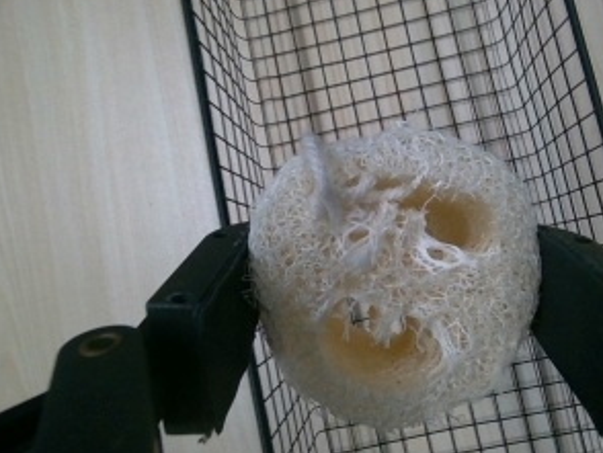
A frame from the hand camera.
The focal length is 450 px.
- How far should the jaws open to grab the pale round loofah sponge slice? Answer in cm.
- 4.9 cm
